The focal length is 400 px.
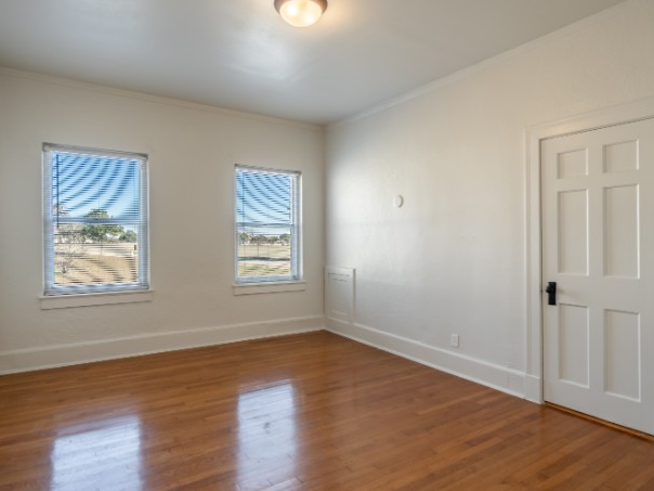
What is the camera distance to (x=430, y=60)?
3825 mm

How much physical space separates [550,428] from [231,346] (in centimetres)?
344

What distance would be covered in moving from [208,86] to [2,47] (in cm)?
181

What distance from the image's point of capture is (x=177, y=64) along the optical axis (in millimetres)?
3749

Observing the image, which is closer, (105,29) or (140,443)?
(140,443)

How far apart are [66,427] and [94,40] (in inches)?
120

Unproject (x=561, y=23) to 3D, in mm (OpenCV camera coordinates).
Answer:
(1790, -1707, 3213)

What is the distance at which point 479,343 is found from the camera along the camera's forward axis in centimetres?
395

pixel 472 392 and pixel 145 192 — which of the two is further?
pixel 145 192

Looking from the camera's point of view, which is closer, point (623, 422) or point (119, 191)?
point (623, 422)

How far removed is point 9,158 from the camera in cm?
382

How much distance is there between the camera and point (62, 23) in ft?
9.78

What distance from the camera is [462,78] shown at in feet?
13.4

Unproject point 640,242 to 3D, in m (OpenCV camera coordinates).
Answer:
(2.15, -0.02, 2.93)

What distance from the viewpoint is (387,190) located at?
499 cm

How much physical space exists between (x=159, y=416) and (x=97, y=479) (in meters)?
0.81

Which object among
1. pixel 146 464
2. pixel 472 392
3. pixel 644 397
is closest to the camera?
pixel 146 464

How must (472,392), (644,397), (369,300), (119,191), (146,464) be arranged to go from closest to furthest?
(146,464) < (644,397) < (472,392) < (119,191) < (369,300)

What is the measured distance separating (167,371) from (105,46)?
10.1 ft

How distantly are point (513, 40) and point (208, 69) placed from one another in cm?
276

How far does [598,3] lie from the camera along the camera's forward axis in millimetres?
2966

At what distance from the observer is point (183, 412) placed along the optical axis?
3094mm

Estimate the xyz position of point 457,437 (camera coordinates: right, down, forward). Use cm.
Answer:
(88, 131, 284)
